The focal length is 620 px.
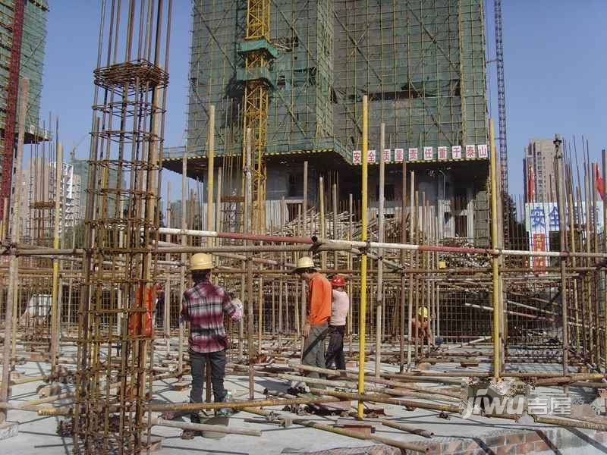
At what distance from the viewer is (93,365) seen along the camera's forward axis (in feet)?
16.5

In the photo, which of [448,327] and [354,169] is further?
[354,169]

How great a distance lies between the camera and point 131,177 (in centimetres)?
541

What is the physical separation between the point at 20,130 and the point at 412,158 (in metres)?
30.8

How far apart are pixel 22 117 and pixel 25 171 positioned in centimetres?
3588

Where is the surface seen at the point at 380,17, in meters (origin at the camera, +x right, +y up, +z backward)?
(4.72, 12.91, -38.03)

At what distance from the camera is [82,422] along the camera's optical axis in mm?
5566

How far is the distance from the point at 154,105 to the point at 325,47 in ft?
111

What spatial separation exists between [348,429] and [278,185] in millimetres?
32112

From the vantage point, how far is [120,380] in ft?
17.7

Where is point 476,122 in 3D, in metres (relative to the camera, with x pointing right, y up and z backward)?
(10.21, 6.19, -36.53)

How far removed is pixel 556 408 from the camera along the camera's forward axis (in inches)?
277

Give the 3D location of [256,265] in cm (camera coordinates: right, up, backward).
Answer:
(-90, -73, -1203)

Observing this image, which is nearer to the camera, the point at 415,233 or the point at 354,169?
the point at 415,233

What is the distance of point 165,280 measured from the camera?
481 inches

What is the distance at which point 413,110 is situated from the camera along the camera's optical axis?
3725 centimetres

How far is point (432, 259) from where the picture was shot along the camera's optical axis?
1468cm

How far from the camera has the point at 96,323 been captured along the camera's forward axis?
16.6 feet

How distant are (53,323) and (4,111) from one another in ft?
92.8

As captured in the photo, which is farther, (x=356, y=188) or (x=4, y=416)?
(x=356, y=188)

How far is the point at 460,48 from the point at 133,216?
35056 mm

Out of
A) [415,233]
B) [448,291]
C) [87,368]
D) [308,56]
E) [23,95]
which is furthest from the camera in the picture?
[308,56]

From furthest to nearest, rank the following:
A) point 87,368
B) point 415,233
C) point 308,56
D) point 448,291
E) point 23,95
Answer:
point 308,56 > point 448,291 > point 415,233 > point 23,95 > point 87,368
